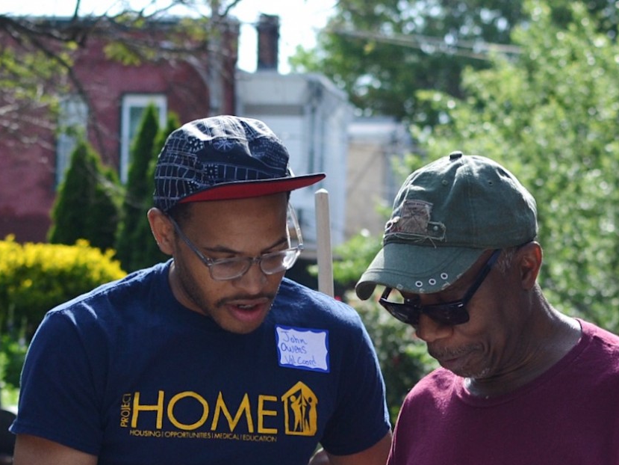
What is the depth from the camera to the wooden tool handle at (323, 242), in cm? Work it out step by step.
Edge pixels: (321, 188), (326, 294)
Actual span parallel to the image plane ≈ 29.0 cm
Span in pixels = √((326 - 321)² + (294 - 188)²) = 106 px
Focal length ≈ 1280 px
Depth = focal length × actual span / span in pixels = 1280 × 29.0 / 106 = 350.2 cm
